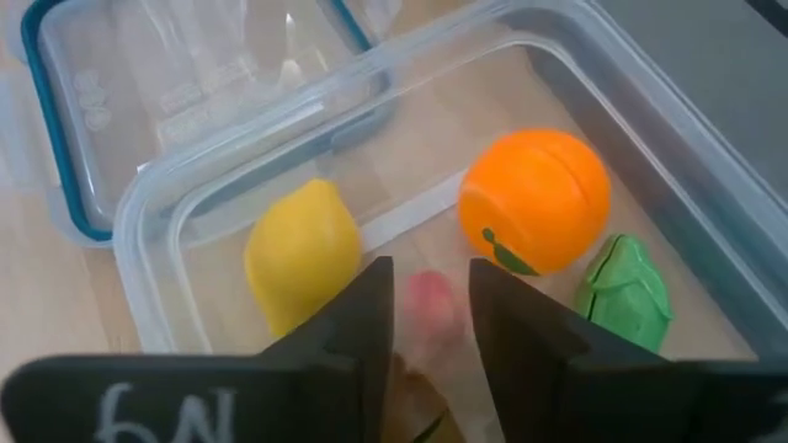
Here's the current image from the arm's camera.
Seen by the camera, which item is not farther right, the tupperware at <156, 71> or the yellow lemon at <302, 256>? The tupperware.
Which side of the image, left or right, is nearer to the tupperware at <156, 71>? Left.
